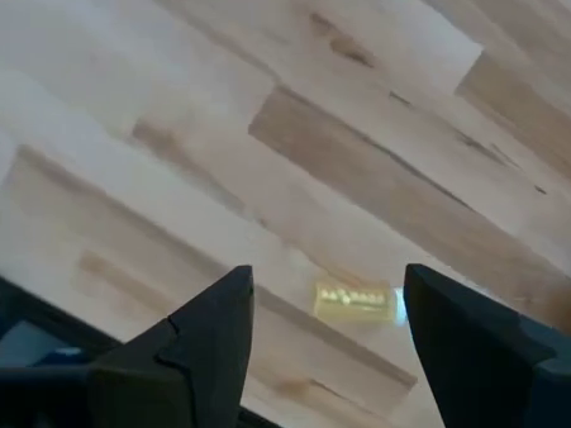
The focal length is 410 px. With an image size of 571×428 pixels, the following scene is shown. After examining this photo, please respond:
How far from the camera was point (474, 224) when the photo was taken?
0.951 ft

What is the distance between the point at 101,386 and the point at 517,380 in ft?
0.19

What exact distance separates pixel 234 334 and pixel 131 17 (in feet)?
0.79

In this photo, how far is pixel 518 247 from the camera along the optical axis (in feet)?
0.97

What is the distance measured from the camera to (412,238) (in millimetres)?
291

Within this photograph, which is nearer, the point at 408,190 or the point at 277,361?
the point at 408,190

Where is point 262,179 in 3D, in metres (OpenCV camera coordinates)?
(-0.015, -0.024, 0.279)

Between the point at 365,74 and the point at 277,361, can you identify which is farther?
the point at 277,361

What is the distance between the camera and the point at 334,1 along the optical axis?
253 millimetres

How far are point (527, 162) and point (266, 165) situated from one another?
0.595ft

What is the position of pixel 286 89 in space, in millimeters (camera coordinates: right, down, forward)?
(1, -81, 265)

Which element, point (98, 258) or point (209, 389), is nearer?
point (209, 389)

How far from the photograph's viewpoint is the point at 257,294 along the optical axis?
300 mm

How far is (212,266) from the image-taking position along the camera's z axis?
29.4 centimetres

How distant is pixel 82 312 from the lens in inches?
11.89

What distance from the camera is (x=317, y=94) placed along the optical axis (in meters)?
0.27

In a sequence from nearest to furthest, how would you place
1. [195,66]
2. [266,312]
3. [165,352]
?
[165,352] → [195,66] → [266,312]

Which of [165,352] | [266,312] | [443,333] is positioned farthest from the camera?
[266,312]

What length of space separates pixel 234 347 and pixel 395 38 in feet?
0.78

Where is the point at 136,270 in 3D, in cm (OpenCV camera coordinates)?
(-10.6, 4.0, 29.4)

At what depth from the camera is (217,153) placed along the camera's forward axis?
0.28 metres

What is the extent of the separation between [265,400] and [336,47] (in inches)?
10.44

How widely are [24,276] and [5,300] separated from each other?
2.2cm
